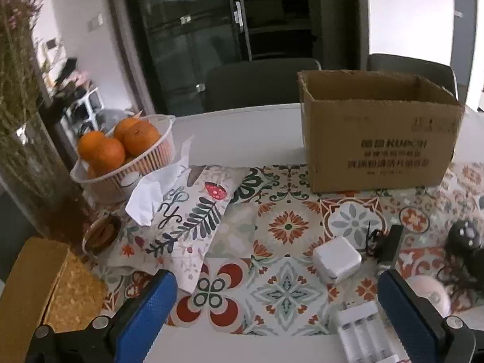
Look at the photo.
Taking min over x of the image's centre point and the brown cardboard box at <373, 130>, which would be picked, the object or the centre?
=> the centre
Which half of the picture (left or right) would you mask so that the brown cardboard box at <373, 130> stays visible?
=> left
